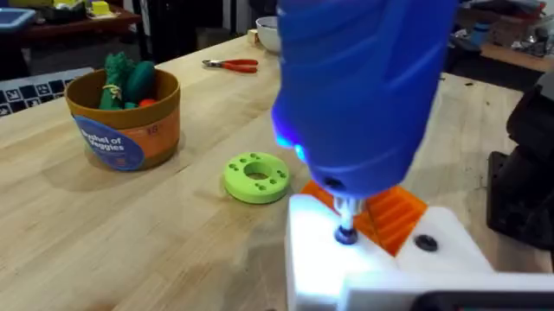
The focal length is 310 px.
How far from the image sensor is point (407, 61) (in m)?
0.071

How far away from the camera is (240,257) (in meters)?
0.331

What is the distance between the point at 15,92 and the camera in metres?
1.252

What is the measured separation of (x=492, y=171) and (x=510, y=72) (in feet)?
4.184

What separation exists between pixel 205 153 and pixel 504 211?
1.362ft

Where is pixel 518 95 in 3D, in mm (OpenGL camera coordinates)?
(605, 157, -780)

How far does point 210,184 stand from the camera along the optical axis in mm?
418

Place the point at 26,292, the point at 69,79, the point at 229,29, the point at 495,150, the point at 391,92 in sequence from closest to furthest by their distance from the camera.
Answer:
the point at 391,92 < the point at 26,292 < the point at 495,150 < the point at 69,79 < the point at 229,29

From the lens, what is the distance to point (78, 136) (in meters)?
0.480

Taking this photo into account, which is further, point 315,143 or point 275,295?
point 275,295

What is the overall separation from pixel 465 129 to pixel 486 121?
76 mm

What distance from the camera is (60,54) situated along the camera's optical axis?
305.5 cm

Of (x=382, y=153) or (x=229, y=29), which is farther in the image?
(x=229, y=29)

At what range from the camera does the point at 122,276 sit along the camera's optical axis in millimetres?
302

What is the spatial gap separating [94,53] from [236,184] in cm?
348.3

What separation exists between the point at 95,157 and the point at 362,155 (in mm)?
451

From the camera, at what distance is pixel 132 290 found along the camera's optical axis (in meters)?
0.292

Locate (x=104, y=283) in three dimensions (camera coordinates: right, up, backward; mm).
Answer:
(-159, -117, -295)

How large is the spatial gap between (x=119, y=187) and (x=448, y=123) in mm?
591

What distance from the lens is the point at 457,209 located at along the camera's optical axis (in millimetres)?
422

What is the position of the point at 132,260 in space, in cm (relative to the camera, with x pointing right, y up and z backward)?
(-14.3, -10.2, -31.6)

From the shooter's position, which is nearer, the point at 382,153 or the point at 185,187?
the point at 382,153

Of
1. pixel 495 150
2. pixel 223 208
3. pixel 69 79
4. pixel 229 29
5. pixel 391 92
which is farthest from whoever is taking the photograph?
pixel 229 29
